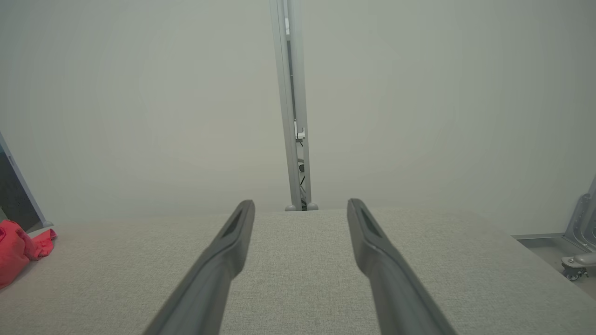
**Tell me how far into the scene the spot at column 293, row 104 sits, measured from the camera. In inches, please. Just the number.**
27

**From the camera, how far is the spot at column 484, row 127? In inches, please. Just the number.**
26

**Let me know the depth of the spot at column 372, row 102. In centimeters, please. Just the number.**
66

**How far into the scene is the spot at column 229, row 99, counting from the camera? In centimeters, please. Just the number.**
68

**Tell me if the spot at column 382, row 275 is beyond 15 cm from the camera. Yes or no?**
No.

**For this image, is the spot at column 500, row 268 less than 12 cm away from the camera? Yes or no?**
No.

